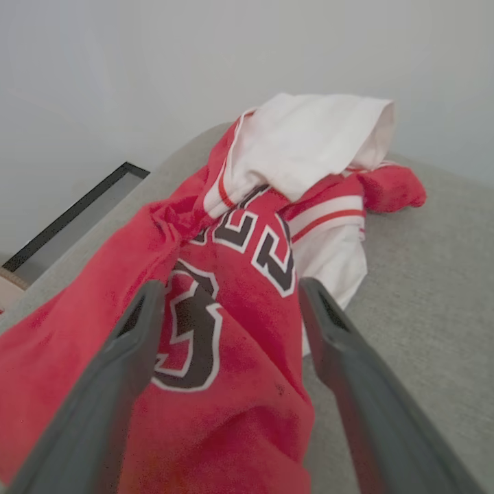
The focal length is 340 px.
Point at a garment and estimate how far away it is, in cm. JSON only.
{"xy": [221, 410], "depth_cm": 11.7}
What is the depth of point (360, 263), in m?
0.197
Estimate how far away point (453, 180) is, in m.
0.264
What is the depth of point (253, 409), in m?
0.121
